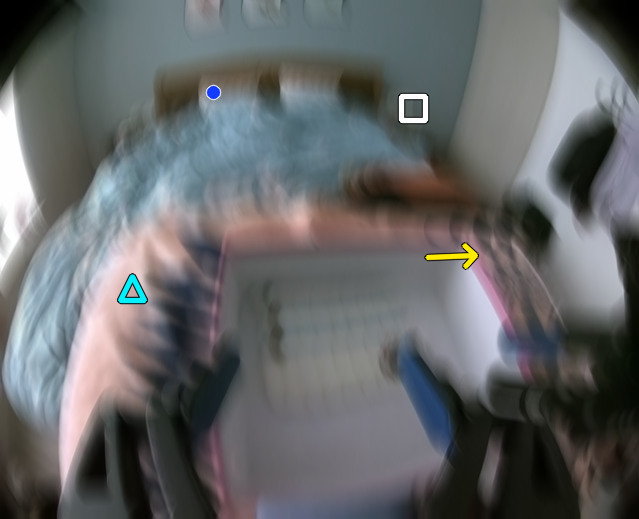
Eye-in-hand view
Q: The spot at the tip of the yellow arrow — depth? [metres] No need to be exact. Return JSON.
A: {"estimate_m": 0.25}
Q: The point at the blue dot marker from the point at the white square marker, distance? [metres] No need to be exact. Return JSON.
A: {"estimate_m": 1.48}
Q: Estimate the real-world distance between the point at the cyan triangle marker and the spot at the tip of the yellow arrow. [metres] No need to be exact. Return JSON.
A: {"estimate_m": 0.48}
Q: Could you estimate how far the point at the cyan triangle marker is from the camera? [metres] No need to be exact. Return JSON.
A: {"estimate_m": 0.30}
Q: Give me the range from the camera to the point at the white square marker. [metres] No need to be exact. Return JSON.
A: {"estimate_m": 1.49}
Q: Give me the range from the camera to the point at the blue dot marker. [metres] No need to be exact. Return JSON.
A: {"estimate_m": 1.12}
